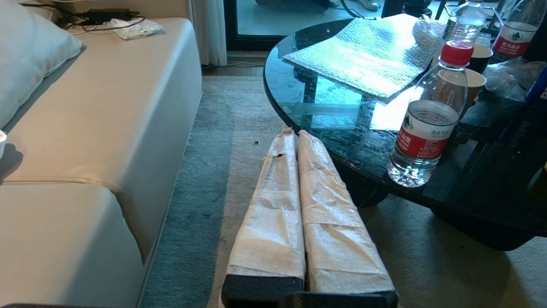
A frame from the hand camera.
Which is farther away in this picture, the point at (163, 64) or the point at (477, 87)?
the point at (163, 64)
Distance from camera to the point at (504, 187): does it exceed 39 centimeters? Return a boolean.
true
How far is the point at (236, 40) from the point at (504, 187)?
roughly 175.8 centimeters
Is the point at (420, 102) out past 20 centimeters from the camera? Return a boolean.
true
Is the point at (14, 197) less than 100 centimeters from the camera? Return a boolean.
true
